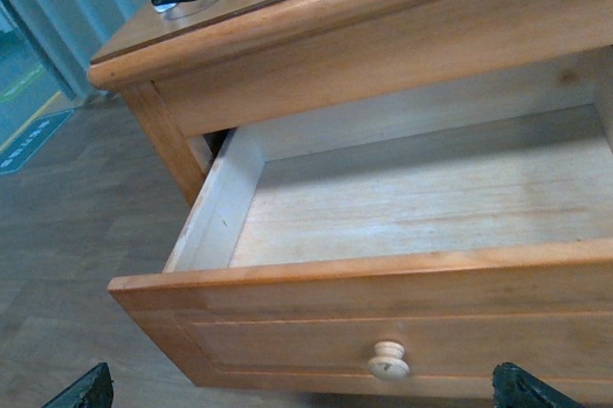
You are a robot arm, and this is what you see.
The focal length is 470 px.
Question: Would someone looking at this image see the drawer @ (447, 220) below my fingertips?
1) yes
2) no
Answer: 2

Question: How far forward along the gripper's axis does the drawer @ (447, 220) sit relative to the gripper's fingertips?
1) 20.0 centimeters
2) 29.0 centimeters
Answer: 2

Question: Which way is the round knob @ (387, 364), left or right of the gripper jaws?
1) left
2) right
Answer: 2

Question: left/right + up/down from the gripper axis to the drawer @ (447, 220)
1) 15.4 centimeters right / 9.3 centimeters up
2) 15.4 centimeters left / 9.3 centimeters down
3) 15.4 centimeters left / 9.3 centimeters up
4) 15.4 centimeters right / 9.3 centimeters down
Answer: 4

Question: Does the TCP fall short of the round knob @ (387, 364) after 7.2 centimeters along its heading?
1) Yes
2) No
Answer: 1

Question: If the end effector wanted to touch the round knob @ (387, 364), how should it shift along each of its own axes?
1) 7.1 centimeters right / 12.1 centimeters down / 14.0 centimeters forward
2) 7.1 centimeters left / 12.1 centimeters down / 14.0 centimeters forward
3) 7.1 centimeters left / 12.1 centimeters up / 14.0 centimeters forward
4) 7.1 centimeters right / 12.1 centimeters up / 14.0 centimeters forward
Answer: 1

